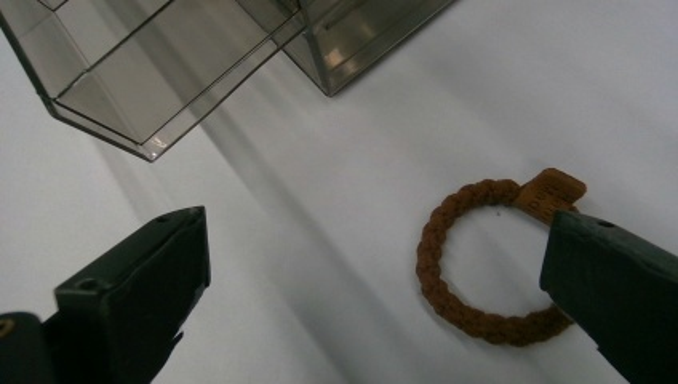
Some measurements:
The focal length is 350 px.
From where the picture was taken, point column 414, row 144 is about 12.7 cm away.
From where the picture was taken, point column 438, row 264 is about 11.3 cm away.
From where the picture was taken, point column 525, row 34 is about 13.3 cm away.
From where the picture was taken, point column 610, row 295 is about 6.8 cm away.
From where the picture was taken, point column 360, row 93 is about 13.6 cm away.
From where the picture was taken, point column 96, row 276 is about 5.4 cm away.
